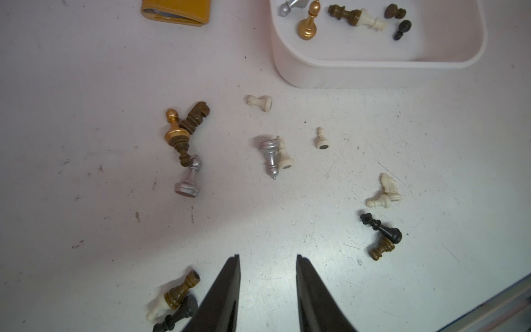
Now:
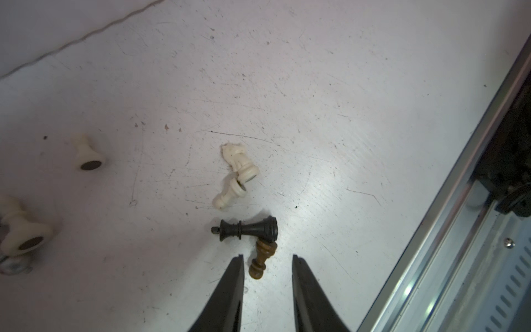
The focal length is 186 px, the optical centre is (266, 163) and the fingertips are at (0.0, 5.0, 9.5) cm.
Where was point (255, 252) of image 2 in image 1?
[376, 243]
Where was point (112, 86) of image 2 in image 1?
[342, 114]
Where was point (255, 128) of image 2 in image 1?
[402, 175]
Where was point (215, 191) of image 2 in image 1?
[367, 195]
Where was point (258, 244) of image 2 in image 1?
[385, 240]
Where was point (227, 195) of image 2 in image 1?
[377, 202]
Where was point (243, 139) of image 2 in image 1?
[393, 176]
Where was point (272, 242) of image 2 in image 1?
[394, 244]
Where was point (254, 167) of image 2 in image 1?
[399, 195]
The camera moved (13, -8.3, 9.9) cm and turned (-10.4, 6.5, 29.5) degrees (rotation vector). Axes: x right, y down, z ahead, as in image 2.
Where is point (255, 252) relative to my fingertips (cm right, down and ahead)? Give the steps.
Match in image 1: (376, 243)
Lens distortion: small
Corrected for the turn = (376, 243) rotated by (10.4, -6.5, -29.5) degrees = (361, 151)
Parallax in x = 361 - 255 = 106 px
Pixels from centre = 361 - 266 = 95 px
Depth = (focal length · move right - pixels from centre · move ahead) / parallax = (186 · 13 - 95 · 9.9) / 106 = (2418 - 940.5) / 106 = 1477.5 / 106 = 13.9 cm
Right of the camera ≈ -0.8 cm
Down from the camera ≈ 6.3 cm
Offset = (right, down, depth) - fingertips = (-0.8, 6.3, 13.9) - (0.0, 5.0, 9.5) = (-0.8, 1.3, 4.4) cm
Is that point where the fingertips would close? no
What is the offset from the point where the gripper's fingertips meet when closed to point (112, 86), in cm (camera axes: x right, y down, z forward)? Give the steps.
Match in image 1: (342, 114)
Lens distortion: small
Corrected for the turn = (342, 114) rotated by (10.4, -6.5, -29.5) degrees = (280, 51)
Parallax in x = 280 - 112 = 168 px
Pixels from centre = 280 - 266 = 14 px
Depth = (focal length · move right - pixels from centre · move ahead) / parallax = (186 · 13 - 14 · 9.9) / 168 = (2418 - 138.6) / 168 = 2279.4 / 168 = 13.6 cm
Right of the camera ≈ -11.3 cm
Down from the camera ≈ -5.3 cm
Offset = (right, down, depth) - fingertips = (-11.3, -5.3, 13.6) - (0.0, 5.0, 9.5) = (-11.3, -10.3, 4.1) cm
Is that point where the fingertips would close? no
